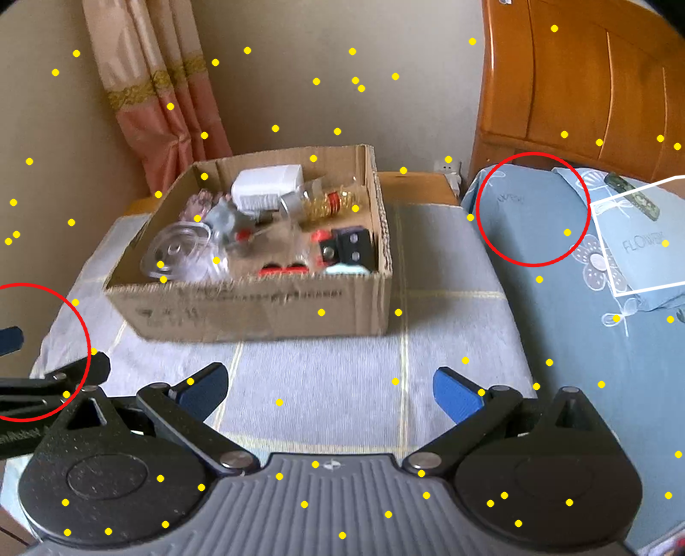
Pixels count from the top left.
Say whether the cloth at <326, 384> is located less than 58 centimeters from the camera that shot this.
yes
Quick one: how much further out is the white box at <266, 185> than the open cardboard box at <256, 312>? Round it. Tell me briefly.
12 centimeters farther.
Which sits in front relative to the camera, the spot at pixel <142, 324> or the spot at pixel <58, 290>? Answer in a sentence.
The spot at pixel <142, 324> is closest.
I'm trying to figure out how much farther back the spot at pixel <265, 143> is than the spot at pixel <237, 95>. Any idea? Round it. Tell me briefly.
Just about 13 centimeters.
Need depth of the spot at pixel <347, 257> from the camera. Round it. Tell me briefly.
28 centimeters or so.
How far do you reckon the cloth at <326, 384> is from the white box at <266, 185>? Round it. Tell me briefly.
Estimated: 25 centimeters.
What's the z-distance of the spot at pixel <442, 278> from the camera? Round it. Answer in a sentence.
I'd estimate 32 centimeters.
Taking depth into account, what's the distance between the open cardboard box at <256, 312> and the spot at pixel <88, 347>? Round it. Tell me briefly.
Best guess: 23 centimeters.
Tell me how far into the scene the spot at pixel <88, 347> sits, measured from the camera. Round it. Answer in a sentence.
The camera is 29 centimeters from the spot at pixel <88, 347>.
